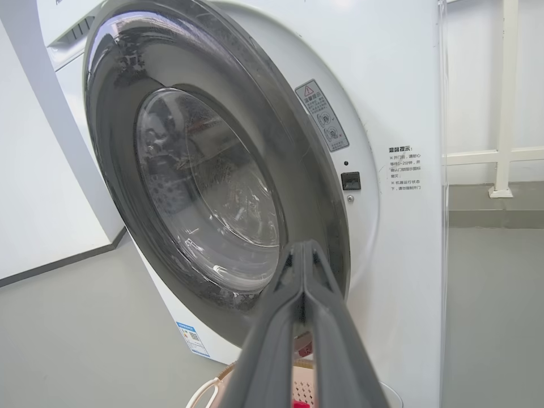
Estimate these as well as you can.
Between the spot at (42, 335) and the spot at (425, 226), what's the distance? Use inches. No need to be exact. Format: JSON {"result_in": 56}
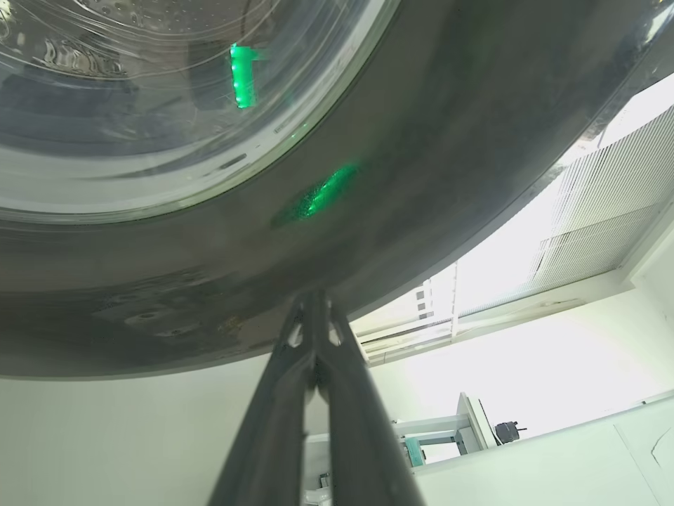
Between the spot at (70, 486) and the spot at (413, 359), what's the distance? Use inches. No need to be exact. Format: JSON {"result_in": 91}
